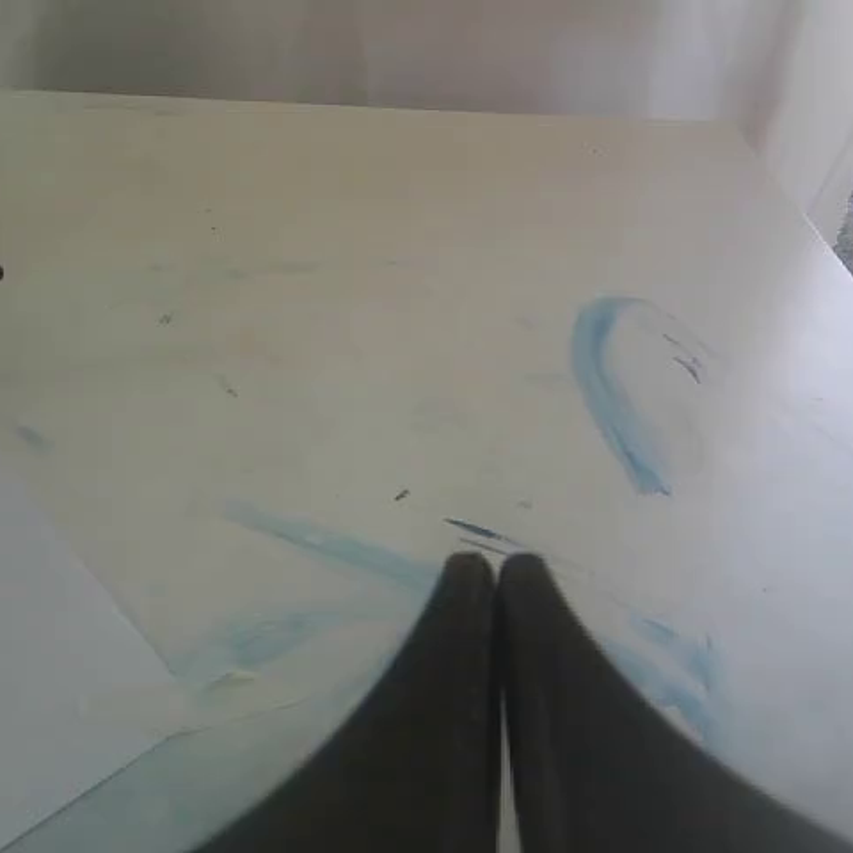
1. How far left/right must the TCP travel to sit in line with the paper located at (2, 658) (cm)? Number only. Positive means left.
+14.8
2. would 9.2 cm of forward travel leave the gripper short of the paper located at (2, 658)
Yes
